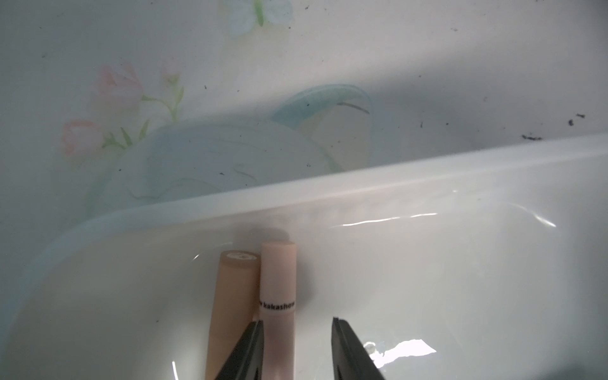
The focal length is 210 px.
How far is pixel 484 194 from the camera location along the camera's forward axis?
11.5 centimetres

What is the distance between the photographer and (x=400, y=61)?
12.1cm

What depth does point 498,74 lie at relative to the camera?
118mm

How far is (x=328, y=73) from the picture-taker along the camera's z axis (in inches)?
4.84

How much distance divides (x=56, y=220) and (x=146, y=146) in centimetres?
6.9

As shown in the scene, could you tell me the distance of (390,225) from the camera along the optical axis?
117 mm

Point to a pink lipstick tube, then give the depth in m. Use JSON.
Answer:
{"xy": [278, 282], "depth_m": 0.104}

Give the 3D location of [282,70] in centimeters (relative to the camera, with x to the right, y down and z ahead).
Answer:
(-0.9, -7.3, 12.4)

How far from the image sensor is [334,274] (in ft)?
0.39

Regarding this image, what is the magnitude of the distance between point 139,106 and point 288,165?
96 mm

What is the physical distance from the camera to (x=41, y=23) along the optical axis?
0.13 meters

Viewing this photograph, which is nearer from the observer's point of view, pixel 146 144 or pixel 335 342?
pixel 335 342

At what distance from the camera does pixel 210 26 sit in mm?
127

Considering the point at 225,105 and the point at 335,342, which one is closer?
the point at 335,342

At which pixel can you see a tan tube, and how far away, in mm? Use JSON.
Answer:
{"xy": [235, 296], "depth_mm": 104}

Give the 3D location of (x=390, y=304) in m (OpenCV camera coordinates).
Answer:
(0.051, 0.052, 0.117)

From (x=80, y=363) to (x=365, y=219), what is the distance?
0.583ft

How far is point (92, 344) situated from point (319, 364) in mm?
128
